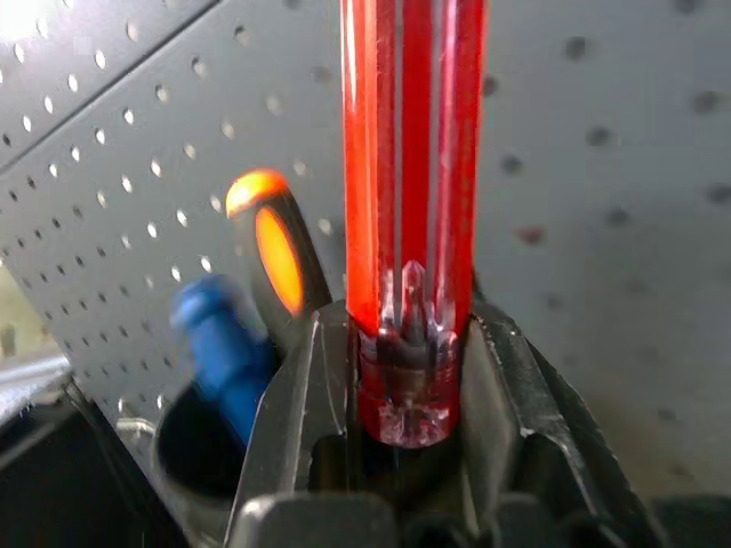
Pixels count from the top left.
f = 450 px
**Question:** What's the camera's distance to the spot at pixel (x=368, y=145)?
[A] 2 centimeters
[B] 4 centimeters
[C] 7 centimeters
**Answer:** C

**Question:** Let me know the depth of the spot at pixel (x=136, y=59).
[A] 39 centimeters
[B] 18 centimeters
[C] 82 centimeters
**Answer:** B

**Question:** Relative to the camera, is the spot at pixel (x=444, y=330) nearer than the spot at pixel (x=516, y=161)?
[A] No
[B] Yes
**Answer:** B

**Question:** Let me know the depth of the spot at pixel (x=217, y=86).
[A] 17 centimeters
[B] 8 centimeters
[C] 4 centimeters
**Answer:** A

